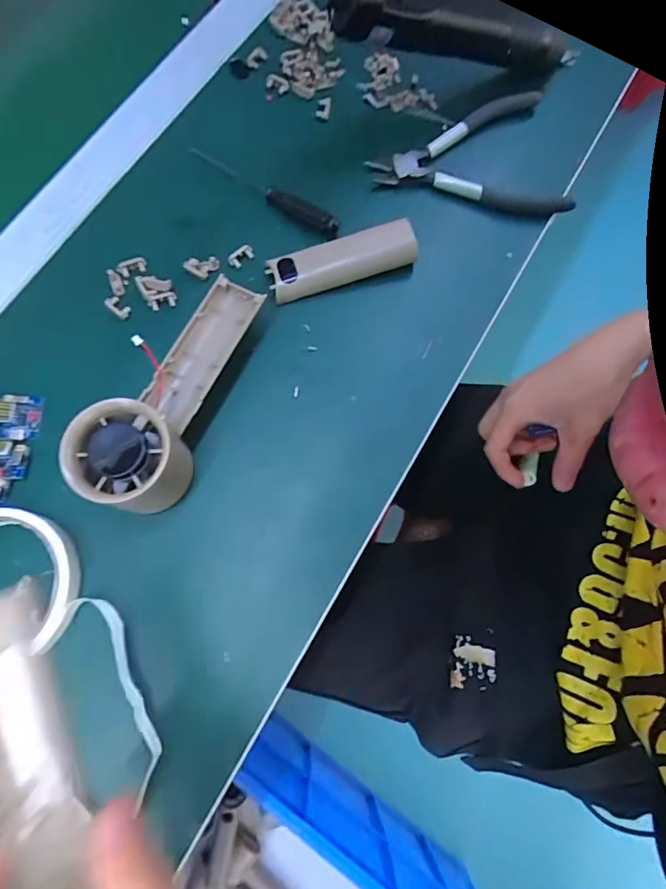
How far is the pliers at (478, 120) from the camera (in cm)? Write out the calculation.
Opposite edges: (365, 163), (575, 204)
Physical size across the view ≈ 16.7 cm
Apparent size = √((575 - 365)² + (204 - 163)²) = 214 px
Focal length ≈ 490 px
Distance = focal length · physical size / apparent size = 490 · 16.7 / 214 = 38.2 cm
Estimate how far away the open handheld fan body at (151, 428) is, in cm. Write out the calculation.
Opposite edges: (222, 274), (127, 512)
Physical size across the view ≈ 15.6 cm
Apparent size = √((222 - 127)² + (512 - 274)²) = 256 px
Distance = focal length · physical size / apparent size = 490 · 15.6 / 256 = 29.9 cm
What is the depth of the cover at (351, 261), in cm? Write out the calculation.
Opposite edges: (272, 285), (417, 240)
Physical size across the view ≈ 10.8 cm
Apparent size = √((417 - 272)² + (285 - 240)²) = 152 px
Distance = focal length · physical size / apparent size = 490 · 10.8 / 152 = 34.8 cm
